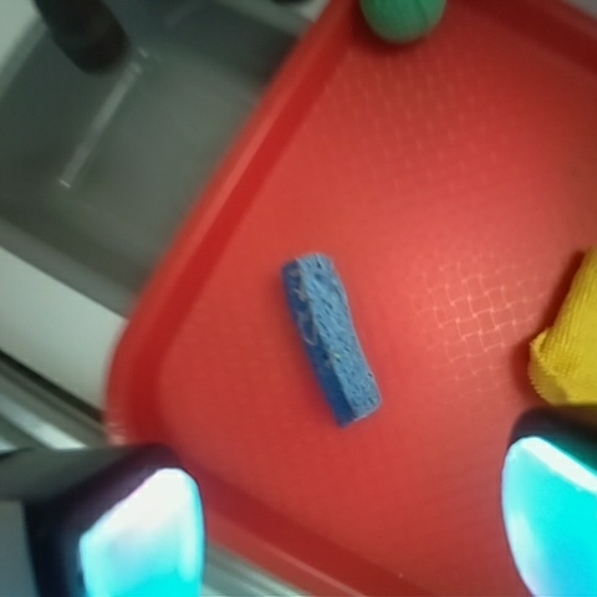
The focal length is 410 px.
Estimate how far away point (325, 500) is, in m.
0.178
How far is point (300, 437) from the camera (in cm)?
18.0
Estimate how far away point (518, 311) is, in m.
0.186
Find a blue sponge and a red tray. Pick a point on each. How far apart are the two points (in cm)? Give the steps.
Blue sponge: at (315, 289), depth ≈ 15.9 cm
Red tray: at (455, 164), depth ≈ 19.1 cm
Gap in the image plane ≈ 8.6 cm
Depth gap = 19.1 − 15.9 = 3.2 cm
Straight-line distance = √(gap in the image plane² + depth gap²) = √(8.6² + 3.2²) = 9.2 cm
